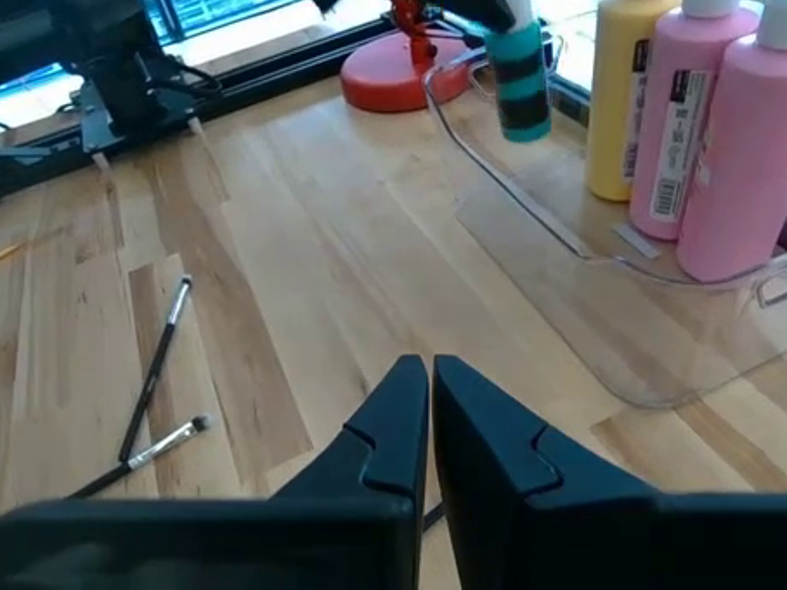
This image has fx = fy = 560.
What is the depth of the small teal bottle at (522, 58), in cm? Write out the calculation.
True size: about 3.2 cm
Edges: (491, 64), (544, 55)
Apparent size = sqrt((544 - 491)^2 + (64 - 55)^2) = 54 px
Depth = focal length * true size / apparent size = 560 * 3.2 / 54 = 33.2 cm
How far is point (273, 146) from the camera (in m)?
0.568
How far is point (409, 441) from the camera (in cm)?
6.9
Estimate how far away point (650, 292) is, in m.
0.350
